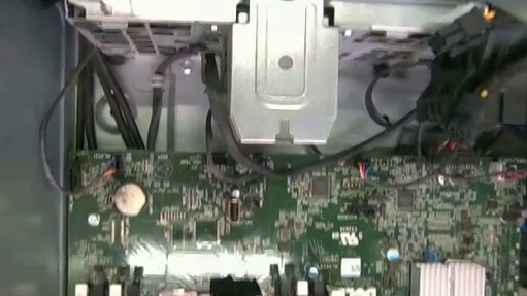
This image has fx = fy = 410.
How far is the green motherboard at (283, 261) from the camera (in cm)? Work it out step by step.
Real size ≈ 30.4 cm
Endpoints: (68, 247), (516, 278)
Size in the image = sqrt((516 - 68)^2 + (278 - 247)^2) = 449 px
Depth = focal length * real size / size in the image = 410 * 30.4 / 449 = 27.8 cm
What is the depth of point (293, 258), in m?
0.270
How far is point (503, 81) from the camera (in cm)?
18.8
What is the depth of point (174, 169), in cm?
26.5
